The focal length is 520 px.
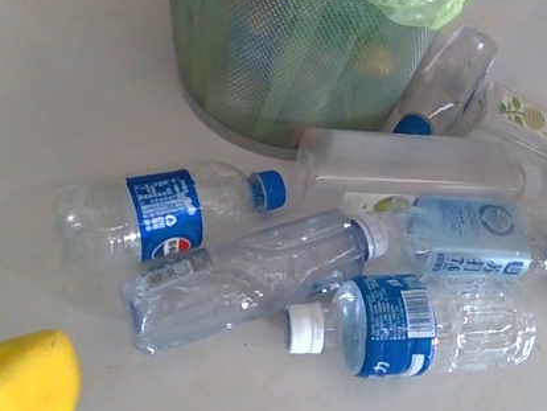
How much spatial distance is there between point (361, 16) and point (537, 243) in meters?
0.210

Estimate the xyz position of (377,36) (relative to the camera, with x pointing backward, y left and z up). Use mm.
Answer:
(-321, -66, 108)

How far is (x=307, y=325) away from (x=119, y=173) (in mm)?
196

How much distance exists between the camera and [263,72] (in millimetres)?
360

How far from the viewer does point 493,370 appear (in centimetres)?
37.1

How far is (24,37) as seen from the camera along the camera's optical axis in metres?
0.484

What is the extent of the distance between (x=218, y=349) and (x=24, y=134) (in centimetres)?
23.5

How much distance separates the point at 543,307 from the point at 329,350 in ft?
0.591

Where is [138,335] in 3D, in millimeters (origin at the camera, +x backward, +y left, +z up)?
(-320, 79, -76)

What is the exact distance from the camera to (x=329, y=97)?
373 millimetres

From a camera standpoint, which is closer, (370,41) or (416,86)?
(370,41)

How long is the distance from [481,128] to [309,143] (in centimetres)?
14.9

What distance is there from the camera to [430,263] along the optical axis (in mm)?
355

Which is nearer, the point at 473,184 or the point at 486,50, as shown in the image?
the point at 473,184

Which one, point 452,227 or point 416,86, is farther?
point 416,86

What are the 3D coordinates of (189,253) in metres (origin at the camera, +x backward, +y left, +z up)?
(-0.357, 0.055, -0.031)

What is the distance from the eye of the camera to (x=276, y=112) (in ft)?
1.293

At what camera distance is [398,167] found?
39.1 centimetres

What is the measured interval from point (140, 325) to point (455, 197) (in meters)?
0.239

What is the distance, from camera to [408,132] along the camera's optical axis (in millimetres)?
437

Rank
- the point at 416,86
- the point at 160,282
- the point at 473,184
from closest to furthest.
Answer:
1. the point at 160,282
2. the point at 473,184
3. the point at 416,86

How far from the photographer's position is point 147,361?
0.348 meters

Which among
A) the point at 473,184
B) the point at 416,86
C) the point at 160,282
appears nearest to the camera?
the point at 160,282
